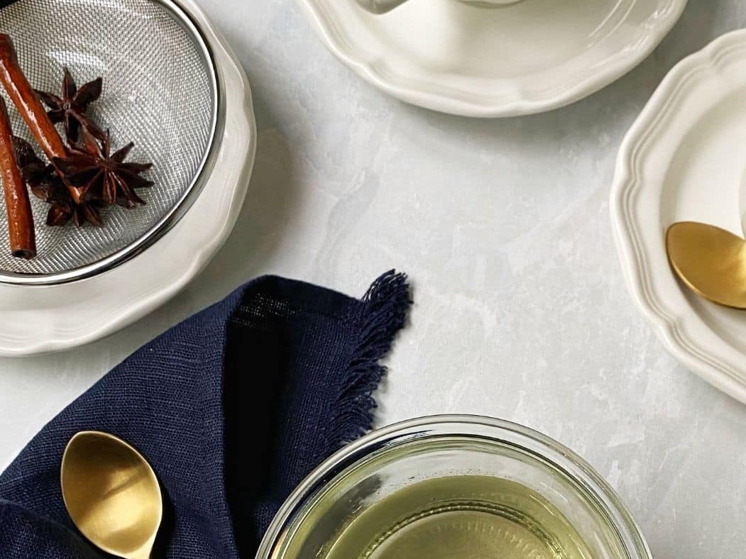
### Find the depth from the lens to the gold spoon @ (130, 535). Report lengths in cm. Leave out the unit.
47.7

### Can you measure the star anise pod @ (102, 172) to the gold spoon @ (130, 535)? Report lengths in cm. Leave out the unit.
11.4

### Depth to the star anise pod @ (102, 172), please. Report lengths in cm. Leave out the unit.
49.7

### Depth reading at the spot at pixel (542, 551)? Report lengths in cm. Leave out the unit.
46.0

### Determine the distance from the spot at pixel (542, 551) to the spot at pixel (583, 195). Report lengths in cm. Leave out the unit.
11.3

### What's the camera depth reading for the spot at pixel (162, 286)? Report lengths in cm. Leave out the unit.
48.0

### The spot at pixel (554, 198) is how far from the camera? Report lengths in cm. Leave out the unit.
49.3

